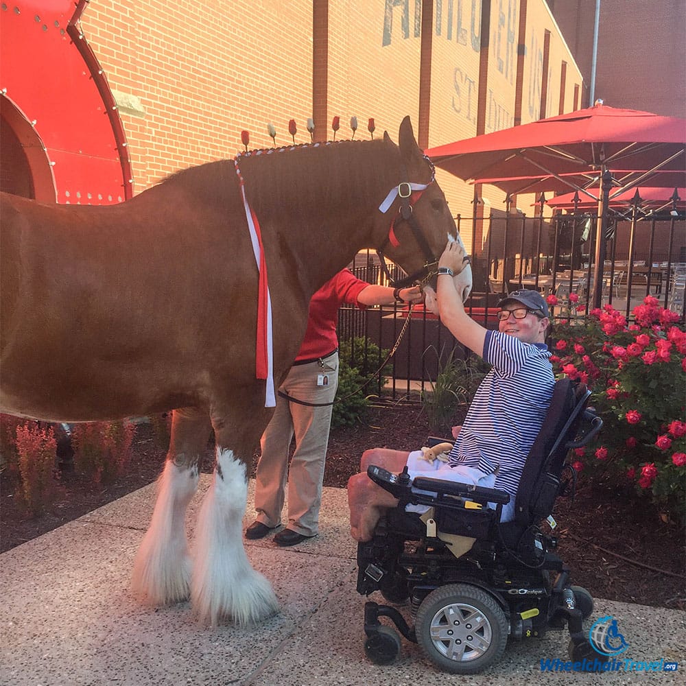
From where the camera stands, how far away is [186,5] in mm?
6863

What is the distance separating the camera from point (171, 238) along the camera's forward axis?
89.7 inches

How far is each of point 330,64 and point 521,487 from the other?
9373mm

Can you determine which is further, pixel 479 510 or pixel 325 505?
pixel 325 505

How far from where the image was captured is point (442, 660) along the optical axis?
2.35 m

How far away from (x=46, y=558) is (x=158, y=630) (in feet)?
3.47

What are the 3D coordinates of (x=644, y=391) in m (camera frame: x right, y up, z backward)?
(1.79, -0.29, -3.55)

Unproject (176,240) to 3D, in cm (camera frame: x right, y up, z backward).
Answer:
(-63, 39, -228)

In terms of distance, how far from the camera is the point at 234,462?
2504mm

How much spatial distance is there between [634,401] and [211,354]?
2552mm

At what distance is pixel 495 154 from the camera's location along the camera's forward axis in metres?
7.60

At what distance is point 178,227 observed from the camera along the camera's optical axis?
2311mm

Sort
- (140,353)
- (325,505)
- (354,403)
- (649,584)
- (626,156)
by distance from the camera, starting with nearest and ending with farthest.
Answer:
1. (140,353)
2. (649,584)
3. (325,505)
4. (354,403)
5. (626,156)

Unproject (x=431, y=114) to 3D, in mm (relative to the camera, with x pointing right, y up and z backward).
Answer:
(2274, 5840, -15336)

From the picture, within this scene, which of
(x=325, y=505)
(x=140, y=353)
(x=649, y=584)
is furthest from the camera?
(x=325, y=505)

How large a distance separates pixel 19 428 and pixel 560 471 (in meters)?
3.58

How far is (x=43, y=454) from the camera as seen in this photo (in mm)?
3998

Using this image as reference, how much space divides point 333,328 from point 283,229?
1045 millimetres

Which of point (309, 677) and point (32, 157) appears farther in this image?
point (32, 157)

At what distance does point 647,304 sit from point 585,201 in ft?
42.0

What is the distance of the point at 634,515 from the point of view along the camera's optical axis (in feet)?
12.5

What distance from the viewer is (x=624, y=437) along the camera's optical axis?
12.2 feet
